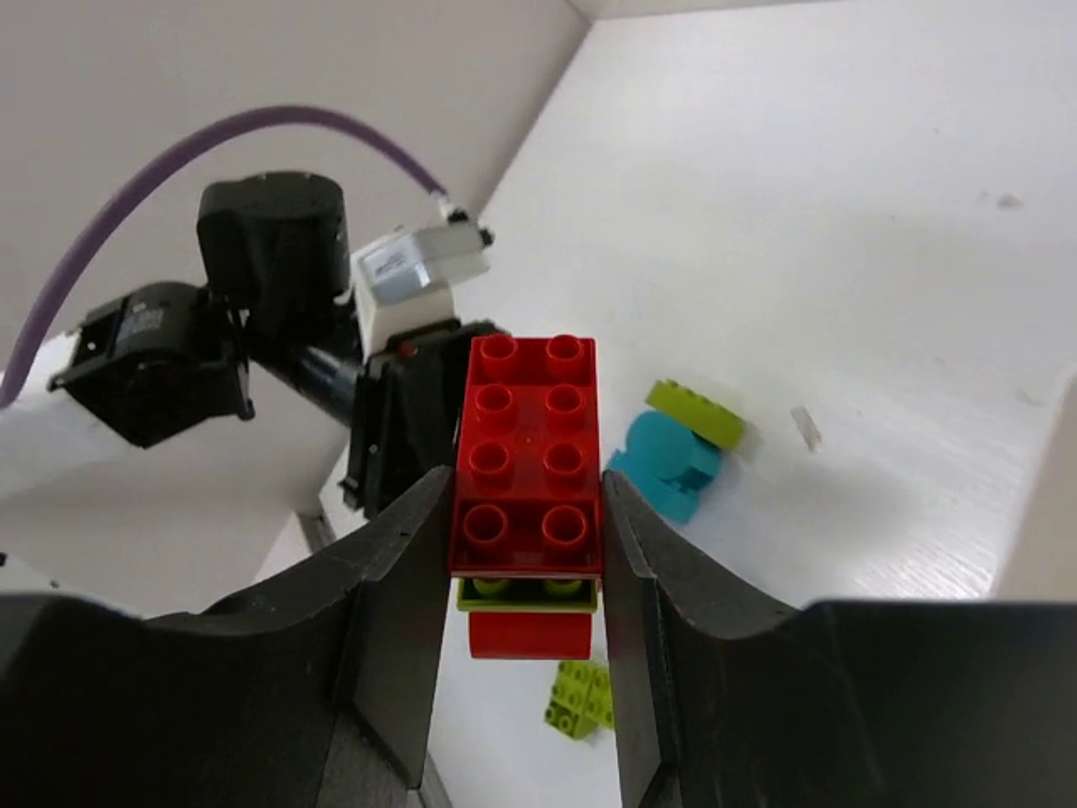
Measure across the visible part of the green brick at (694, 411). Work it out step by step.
True size: about 7.0 cm
Edge pixels: (653, 386), (739, 438)
Size in the image = sqrt((739 - 653)^2 + (438 - 386)^2) = 100 px
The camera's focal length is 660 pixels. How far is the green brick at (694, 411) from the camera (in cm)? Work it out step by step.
Depth = focal length * true size / size in the image = 660 * 7.0 / 100 = 46.2 cm
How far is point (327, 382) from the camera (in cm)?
34.6
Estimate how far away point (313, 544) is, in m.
0.823
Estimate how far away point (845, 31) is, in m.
0.504
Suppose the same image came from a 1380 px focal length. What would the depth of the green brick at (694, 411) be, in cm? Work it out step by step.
Depth = focal length * true size / size in the image = 1380 * 7.0 / 100 = 96.6 cm
